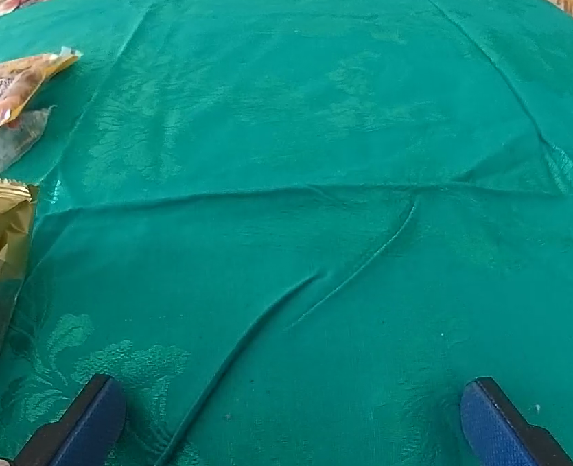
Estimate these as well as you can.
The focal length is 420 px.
camera depth of the point at 107,427 (centimeters)	9.1
the point at 14,235 to the point at 497,462 straight line (centimeters)	15.3
the point at 201,146 distance to camera (centimeters)	17.9
measured depth of the point at 497,462 (centimeters)	7.8
camera-to-point at 565,459 distance (centimeters)	6.3
the point at 14,235 vs the point at 565,462 nearer	point at 565,462
distance between the point at 565,459 and the point at 107,427 (centimeters)	10.6
